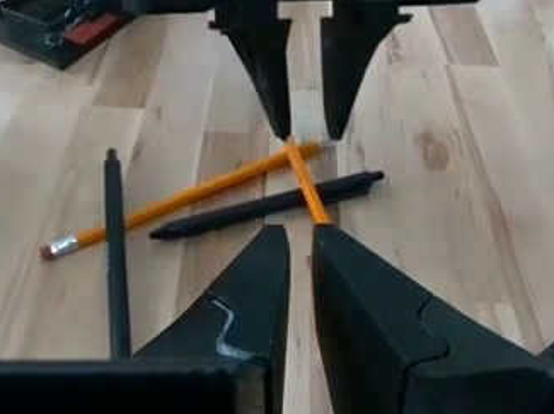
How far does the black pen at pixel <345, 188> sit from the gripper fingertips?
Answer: Approx. 22.3 cm.
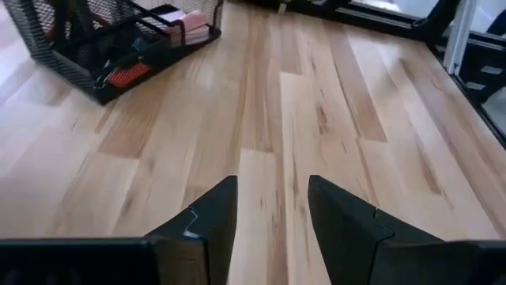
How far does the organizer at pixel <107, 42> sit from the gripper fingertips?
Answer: Approx. 28.0 cm.
